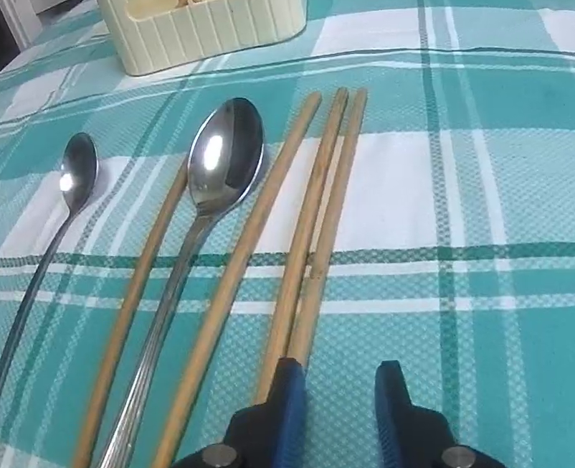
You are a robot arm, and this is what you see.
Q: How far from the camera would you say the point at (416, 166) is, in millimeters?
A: 190 mm
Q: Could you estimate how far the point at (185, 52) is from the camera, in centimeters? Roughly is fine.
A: 32 cm
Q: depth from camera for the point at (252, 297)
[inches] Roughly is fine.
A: 6 in
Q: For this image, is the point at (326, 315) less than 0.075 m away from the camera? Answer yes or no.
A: no
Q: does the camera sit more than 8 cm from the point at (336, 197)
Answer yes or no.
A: yes
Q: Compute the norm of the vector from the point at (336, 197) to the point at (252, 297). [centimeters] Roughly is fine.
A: 6 cm
